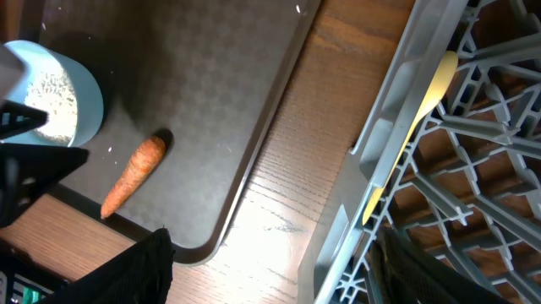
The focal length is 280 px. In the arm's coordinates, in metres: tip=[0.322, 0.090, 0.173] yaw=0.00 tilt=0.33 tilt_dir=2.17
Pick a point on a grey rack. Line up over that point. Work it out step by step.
Grey rack: pixel (335, 274)
Going straight down, the gripper lands at: (304, 157)
Offset right in the picture ≈ 0.029 m
Offset up in the picture ≈ -0.061 m
Picture right, in the arm's axes = (cos(yaw), sin(yaw)) = (cos(0.00), sin(0.00)) = (1.000, 0.000)
Picture up, in the arm's axes = (-sin(yaw), cos(yaw)) = (0.000, 1.000)
Move = offset right × picture right + offset up × picture up = 0.029 × (1.000, 0.000) + (-0.061) × (0.000, 1.000) = (0.029, -0.061) m
Goal = tip + move = (0.322, 0.090) + (0.029, -0.061) = (0.351, 0.029) m
Length of the move = √(0.029² + (-0.061)²) = 0.068 m
Lined up before the move (within 0.02 m)? 0.068 ≥ 0.02, so no
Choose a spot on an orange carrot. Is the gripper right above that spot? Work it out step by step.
Orange carrot: pixel (147, 156)
Going straight down, the gripper lands at: (304, 157)
Offset right in the picture ≈ -0.156 m
Offset up in the picture ≈ -0.001 m
Picture right, in the arm's axes = (cos(yaw), sin(yaw)) = (cos(0.00), sin(0.00)) = (1.000, 0.000)
Picture up, in the arm's axes = (-sin(yaw), cos(yaw)) = (0.000, 1.000)
Move = offset right × picture right + offset up × picture up = -0.156 × (1.000, 0.000) + (-0.001) × (0.000, 1.000) = (-0.156, -0.001) m
Goal = tip + move = (0.322, 0.090) + (-0.156, -0.001) = (0.166, 0.089) m
Length of the move = √((-0.156)² + (-0.001)²) = 0.156 m
Lined up (within 0.02 m)? 0.156 ≥ 0.02, so no
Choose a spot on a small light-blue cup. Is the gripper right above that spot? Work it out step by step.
Small light-blue cup: pixel (42, 59)
Going straight down, the gripper lands at: (304, 157)
Offset right in the picture ≈ -0.269 m
Offset up in the picture ≈ 0.098 m
Picture right, in the arm's axes = (cos(yaw), sin(yaw)) = (cos(0.00), sin(0.00)) = (1.000, 0.000)
Picture up, in the arm's axes = (-sin(yaw), cos(yaw)) = (0.000, 1.000)
Move = offset right × picture right + offset up × picture up = -0.269 × (1.000, 0.000) + 0.098 × (0.000, 1.000) = (-0.269, 0.098) m
Goal = tip + move = (0.322, 0.090) + (-0.269, 0.098) = (0.053, 0.188) m
Length of the move = √((-0.269)² + 0.098²) = 0.286 m
Lined up (within 0.02 m)? 0.286 ≥ 0.02, so no
